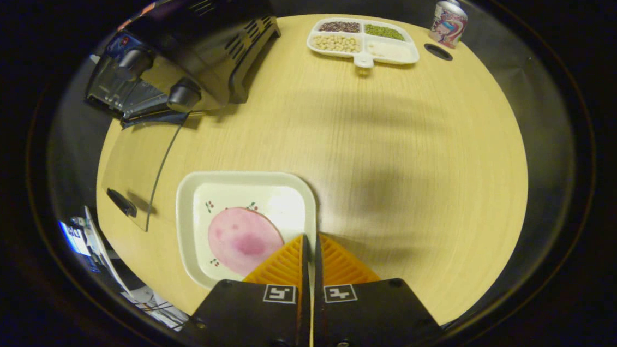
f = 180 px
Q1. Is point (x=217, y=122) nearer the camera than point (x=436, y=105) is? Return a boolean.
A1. False

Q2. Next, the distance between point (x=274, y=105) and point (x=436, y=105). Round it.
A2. 19 cm.

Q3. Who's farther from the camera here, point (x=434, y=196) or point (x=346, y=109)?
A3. Point (x=346, y=109).

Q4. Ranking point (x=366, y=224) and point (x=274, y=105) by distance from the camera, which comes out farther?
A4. Point (x=274, y=105).

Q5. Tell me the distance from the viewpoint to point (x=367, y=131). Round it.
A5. 16 cm.

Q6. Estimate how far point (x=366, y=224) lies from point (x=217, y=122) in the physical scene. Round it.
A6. 21 cm.

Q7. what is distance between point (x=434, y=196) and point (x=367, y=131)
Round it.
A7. 10 cm.

